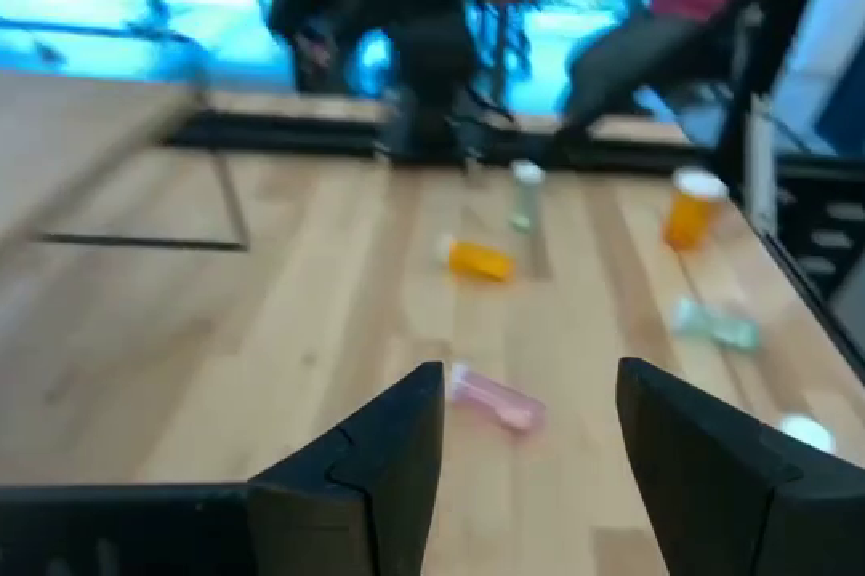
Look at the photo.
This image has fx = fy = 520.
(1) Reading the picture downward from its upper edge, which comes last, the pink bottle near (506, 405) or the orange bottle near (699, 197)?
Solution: the pink bottle
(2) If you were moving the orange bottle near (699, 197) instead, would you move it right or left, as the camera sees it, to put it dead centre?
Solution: left
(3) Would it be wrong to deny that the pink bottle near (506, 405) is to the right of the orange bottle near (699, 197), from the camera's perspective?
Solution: no
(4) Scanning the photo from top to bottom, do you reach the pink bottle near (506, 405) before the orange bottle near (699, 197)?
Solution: no
